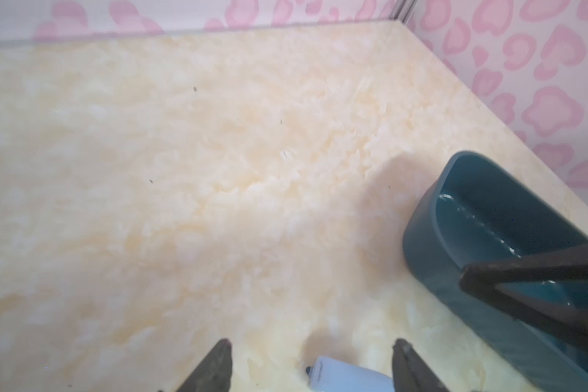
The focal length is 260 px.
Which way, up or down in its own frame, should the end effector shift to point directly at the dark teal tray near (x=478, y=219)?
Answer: Down
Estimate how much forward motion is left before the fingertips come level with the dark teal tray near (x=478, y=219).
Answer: 8.9in
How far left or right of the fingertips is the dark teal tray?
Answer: Right by 8.8in
